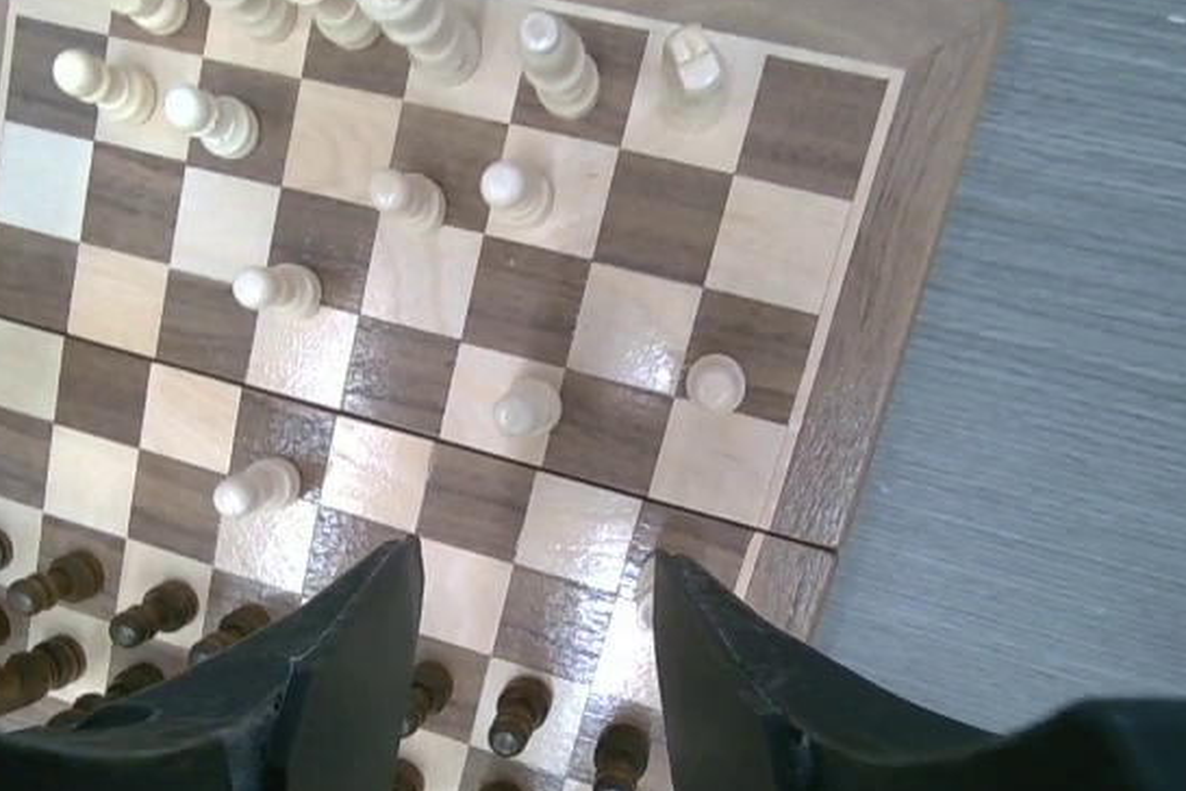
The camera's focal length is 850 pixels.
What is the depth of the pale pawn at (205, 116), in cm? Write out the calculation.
True size ≈ 2.7 cm
Edges: (168, 98), (258, 143)
Size in pixels = √((258 − 168)² + (143 − 98)²) = 101 px
Depth = focal length × true size / size in pixels = 850 × 2.7 / 101 = 22.7 cm
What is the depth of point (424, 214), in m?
0.224
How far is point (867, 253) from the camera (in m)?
0.215
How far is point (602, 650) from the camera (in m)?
0.244
